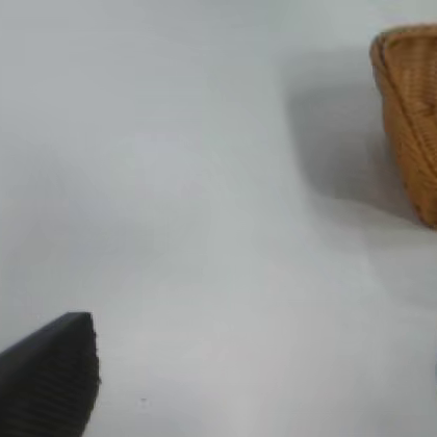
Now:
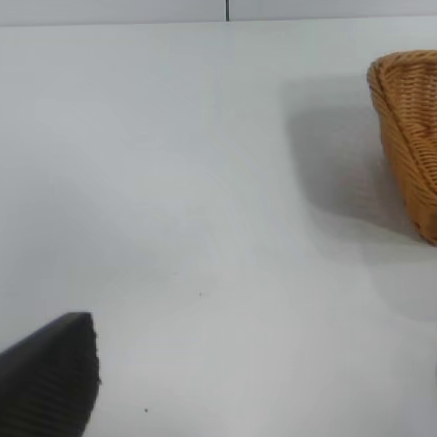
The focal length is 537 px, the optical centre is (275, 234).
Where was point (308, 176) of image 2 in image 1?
[307, 157]
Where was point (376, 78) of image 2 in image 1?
[378, 54]
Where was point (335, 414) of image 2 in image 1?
[333, 402]
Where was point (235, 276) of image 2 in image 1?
[232, 261]
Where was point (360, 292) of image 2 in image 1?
[359, 278]
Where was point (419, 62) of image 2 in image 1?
[424, 37]
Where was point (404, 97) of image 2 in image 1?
[407, 73]
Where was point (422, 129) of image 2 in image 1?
[426, 108]
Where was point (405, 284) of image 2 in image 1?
[405, 269]
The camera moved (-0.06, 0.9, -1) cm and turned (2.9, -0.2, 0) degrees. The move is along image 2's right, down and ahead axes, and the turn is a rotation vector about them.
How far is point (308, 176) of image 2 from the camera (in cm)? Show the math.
In image 1: (307, 157)
Lens distortion: small
With the camera's turn undone = (307, 157) rotated by (-2.9, 0.2, 0) degrees = (309, 185)
Shift in y = 185 - 176 = 9 px, too small to triangulate
Estimated depth ≈ 51.2 cm
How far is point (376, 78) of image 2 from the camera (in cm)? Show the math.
In image 1: (378, 54)
Lens distortion: small
With the camera's turn undone = (378, 54) rotated by (-2.9, 0.2, 0) degrees = (378, 84)
Shift in y = 84 - 78 = 6 px, too small to triangulate
Estimated depth ≈ 47.3 cm
